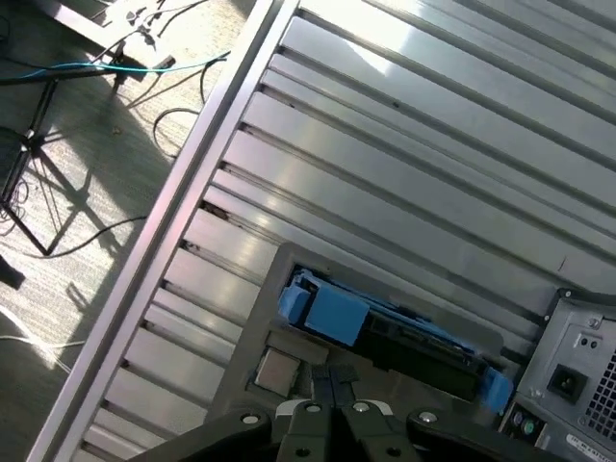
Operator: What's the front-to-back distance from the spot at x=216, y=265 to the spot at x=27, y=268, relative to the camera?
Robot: Roughly 829 mm farther from the camera.
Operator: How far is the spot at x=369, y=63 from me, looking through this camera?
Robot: It's roughly 355 mm from the lens.
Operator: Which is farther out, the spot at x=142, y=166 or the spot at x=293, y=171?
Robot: That would be the spot at x=142, y=166.
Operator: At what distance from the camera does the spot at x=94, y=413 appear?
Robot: Roughly 338 mm from the viewpoint.
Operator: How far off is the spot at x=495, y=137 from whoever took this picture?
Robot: Its depth is about 352 mm.
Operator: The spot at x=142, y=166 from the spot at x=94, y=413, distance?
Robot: It comes to 987 mm.
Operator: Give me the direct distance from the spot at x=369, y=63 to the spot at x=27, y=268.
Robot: About 1265 mm, straight-line.
